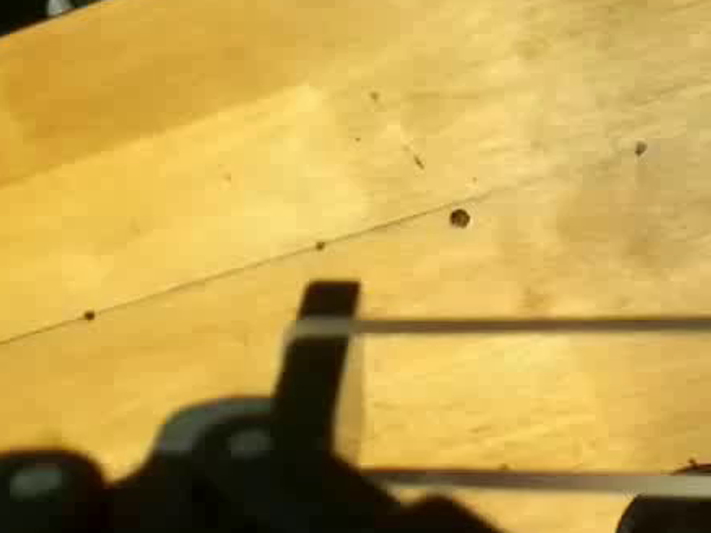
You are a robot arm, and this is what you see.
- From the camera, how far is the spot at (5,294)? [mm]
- 629 mm
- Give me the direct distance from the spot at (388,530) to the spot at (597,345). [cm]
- 50.0 cm
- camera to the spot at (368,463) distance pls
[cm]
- 63.7 cm
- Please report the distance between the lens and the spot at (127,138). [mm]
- 578 mm
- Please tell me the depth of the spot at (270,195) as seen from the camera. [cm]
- 57.7 cm
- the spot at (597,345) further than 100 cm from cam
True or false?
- false
